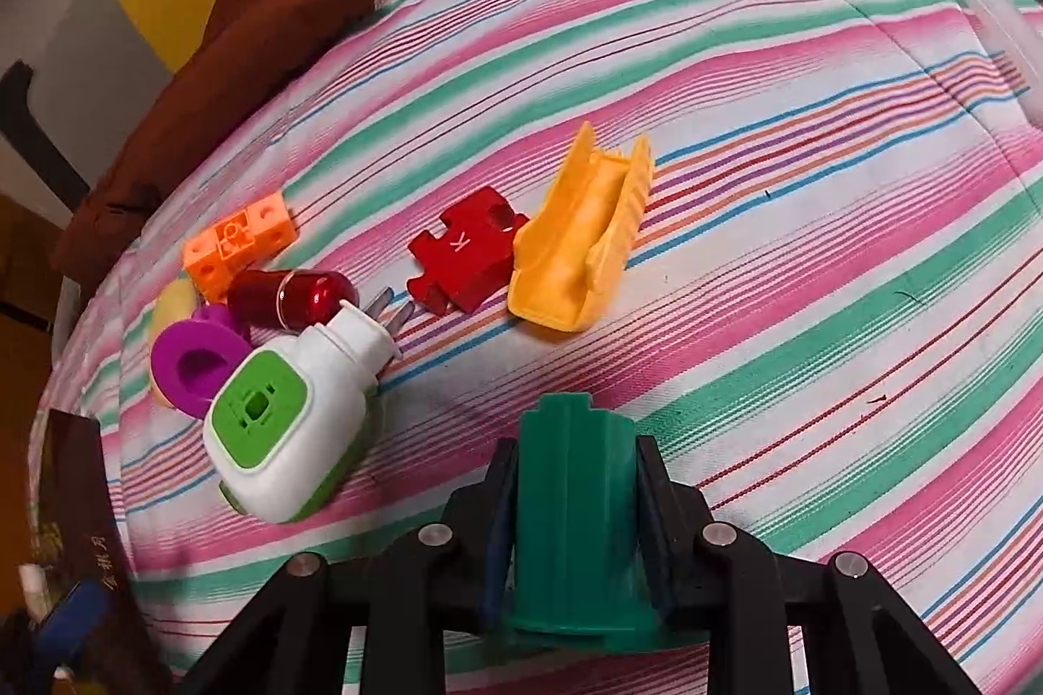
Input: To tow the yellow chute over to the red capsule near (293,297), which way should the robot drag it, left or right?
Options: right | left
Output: left
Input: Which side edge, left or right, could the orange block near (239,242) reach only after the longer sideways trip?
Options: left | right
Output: right
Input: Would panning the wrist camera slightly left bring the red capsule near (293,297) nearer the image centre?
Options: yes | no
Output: yes
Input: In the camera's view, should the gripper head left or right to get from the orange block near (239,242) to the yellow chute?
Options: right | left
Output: right
